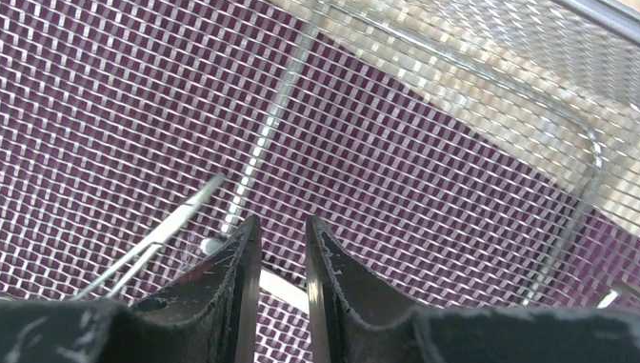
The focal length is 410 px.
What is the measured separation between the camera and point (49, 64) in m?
0.162

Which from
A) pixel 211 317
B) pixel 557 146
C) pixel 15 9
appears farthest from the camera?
pixel 557 146

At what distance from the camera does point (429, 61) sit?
0.179m

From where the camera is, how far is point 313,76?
174 millimetres

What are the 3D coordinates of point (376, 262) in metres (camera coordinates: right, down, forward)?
(0.027, 0.038, 0.200)

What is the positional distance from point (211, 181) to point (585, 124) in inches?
6.75

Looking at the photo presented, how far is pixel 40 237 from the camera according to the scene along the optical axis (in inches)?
7.20

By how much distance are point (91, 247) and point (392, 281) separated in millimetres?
143

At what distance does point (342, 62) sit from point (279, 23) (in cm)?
3.1

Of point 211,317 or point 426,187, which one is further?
point 426,187

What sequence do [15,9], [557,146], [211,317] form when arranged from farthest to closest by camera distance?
1. [557,146]
2. [15,9]
3. [211,317]

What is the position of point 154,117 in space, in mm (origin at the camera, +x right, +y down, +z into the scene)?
(-72, -28, 173)

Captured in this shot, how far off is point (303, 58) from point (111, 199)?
0.348 ft

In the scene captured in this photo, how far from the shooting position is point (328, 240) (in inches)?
4.54

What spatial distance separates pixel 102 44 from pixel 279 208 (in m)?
0.103

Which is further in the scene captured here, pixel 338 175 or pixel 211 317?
pixel 338 175

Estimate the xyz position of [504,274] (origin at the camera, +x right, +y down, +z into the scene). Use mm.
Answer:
(90, 46, 210)

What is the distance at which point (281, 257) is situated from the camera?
19.5 cm

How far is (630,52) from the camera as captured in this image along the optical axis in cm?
18.6

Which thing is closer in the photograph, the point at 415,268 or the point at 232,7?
the point at 232,7

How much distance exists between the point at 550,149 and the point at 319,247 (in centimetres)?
13.6

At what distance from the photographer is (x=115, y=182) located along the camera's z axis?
0.178 metres

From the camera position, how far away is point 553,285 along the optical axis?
213 mm
